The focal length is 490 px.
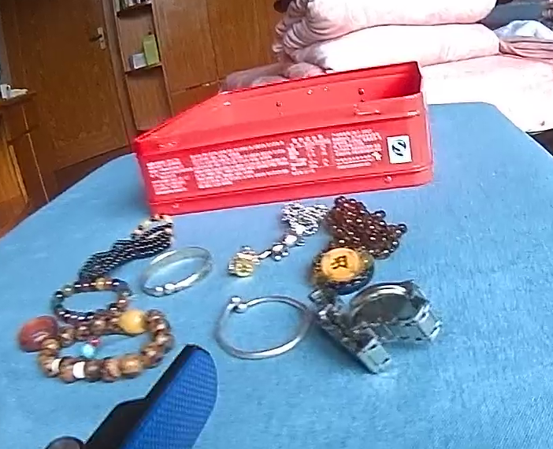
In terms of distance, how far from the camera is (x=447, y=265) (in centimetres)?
23.6

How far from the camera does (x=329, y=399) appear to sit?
17.4cm

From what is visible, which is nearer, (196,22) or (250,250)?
(250,250)

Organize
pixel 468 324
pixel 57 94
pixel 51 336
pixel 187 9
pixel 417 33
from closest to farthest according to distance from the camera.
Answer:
1. pixel 468 324
2. pixel 51 336
3. pixel 417 33
4. pixel 187 9
5. pixel 57 94

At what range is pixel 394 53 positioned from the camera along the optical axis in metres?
1.32

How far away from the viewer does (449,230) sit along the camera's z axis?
0.27 metres

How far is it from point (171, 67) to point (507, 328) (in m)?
3.62

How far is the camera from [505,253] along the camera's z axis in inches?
9.14

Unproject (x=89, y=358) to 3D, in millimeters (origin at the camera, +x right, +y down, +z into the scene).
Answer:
(-100, 67, 232)

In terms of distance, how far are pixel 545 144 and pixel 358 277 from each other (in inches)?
50.81

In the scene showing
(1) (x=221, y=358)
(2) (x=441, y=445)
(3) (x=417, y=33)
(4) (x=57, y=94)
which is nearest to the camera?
(2) (x=441, y=445)

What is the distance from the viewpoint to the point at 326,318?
20.2cm

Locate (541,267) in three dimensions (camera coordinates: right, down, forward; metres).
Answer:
(0.129, 0.022, 0.212)

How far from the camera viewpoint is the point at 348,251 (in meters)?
0.26

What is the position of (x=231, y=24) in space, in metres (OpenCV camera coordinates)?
(-0.413, -1.495, 3.489)

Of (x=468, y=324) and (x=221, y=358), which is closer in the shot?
(x=468, y=324)

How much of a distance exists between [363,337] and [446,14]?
1448 mm

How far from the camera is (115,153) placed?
3934mm

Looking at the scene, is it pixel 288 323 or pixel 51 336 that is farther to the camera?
pixel 51 336

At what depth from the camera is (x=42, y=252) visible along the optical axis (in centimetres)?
42.0

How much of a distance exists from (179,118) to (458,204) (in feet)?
1.00

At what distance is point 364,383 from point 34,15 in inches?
170.44

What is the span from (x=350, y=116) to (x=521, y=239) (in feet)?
0.51
